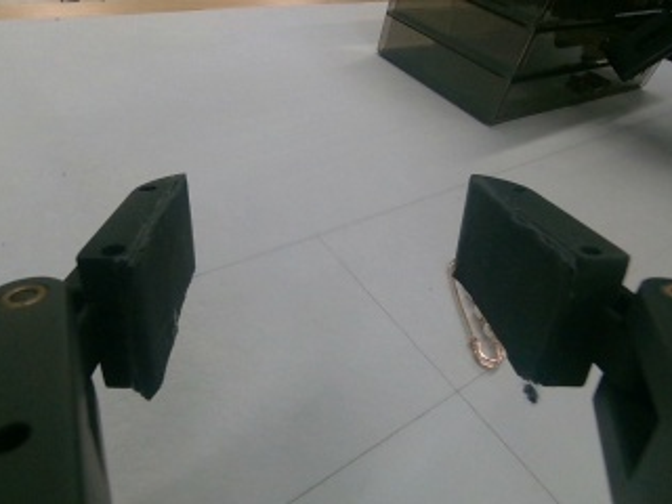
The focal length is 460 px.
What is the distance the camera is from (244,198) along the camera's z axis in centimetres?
22.7

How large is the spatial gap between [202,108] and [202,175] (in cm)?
7.3

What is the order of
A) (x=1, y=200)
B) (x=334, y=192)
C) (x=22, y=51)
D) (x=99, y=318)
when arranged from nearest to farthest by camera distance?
(x=99, y=318), (x=1, y=200), (x=334, y=192), (x=22, y=51)

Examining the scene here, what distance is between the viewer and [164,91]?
11.44 inches

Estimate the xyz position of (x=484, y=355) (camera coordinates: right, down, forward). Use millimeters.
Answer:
(58, 41, 185)

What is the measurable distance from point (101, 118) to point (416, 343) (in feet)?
0.70

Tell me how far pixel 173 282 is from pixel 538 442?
14.1cm

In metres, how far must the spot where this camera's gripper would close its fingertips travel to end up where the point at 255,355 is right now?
0.08

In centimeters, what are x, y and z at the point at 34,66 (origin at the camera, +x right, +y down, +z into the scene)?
(-19.7, -12.1, 28.0)

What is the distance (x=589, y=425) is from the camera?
6.91 inches

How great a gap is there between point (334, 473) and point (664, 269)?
0.707ft

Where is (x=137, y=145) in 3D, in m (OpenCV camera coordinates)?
(-0.109, -0.058, 0.240)

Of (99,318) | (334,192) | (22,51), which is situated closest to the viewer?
(99,318)

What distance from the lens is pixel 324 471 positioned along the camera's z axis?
14.2cm

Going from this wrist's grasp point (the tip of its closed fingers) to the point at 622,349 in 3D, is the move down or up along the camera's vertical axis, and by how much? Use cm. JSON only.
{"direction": "down", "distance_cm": 2.1}

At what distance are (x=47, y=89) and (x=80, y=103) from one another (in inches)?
1.03

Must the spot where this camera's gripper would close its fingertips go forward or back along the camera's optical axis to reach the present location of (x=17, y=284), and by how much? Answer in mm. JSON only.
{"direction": "back", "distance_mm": 35}

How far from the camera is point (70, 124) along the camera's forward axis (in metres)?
0.24

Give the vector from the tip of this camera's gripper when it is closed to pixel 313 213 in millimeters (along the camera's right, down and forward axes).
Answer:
(-7, -15, 123)

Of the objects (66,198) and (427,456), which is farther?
(66,198)

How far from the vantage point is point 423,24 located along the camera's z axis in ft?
1.18

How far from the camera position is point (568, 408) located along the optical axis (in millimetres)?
179

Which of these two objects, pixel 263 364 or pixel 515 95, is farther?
pixel 515 95

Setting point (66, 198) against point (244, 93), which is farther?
point (244, 93)

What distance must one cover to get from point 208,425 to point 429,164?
0.20 metres

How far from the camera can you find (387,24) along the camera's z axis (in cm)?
38.6

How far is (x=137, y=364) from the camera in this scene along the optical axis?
0.263 ft
